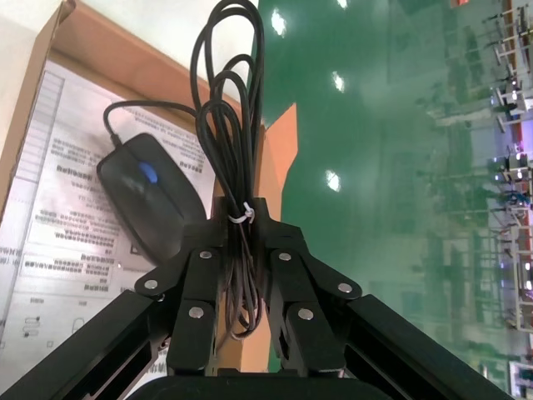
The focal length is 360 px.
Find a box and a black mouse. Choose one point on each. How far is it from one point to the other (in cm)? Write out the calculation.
Box: pixel (81, 39), depth ≈ 23.1 cm
Black mouse: pixel (151, 195), depth ≈ 26.2 cm
Gap across the image ≈ 10.7 cm
Depth gap = 26.2 - 23.1 = 3.1 cm
Straight-line distance = sqrt(gap across the image^2 + depth gap^2) = sqrt(10.7^2 + 3.1^2) = 11.1 cm
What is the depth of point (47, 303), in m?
0.230
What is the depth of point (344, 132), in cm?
194.2
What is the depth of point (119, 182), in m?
0.252
